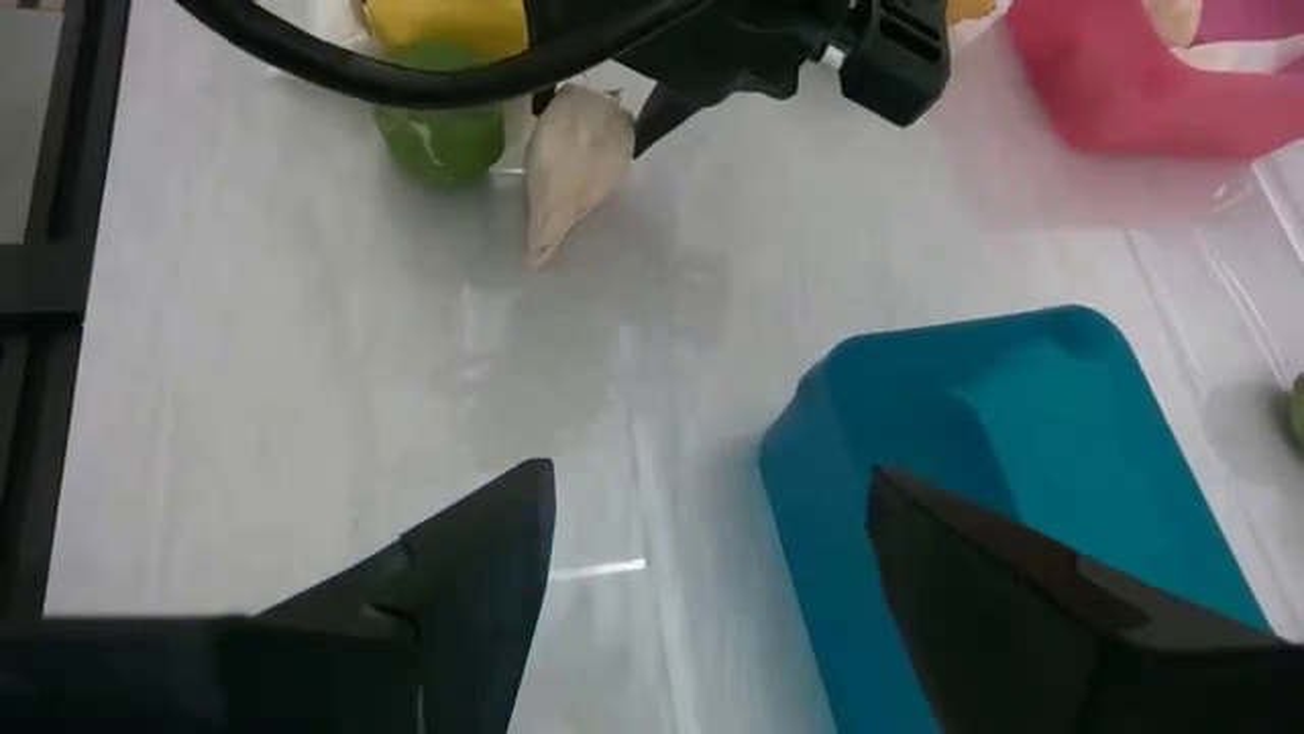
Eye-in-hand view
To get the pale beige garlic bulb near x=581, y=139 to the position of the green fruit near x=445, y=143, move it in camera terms 4.6 centimetres left, 0.4 centimetres down and 0.9 centimetres back.
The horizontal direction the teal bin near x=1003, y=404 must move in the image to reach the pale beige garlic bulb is left.
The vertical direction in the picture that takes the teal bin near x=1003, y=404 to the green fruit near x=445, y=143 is up.
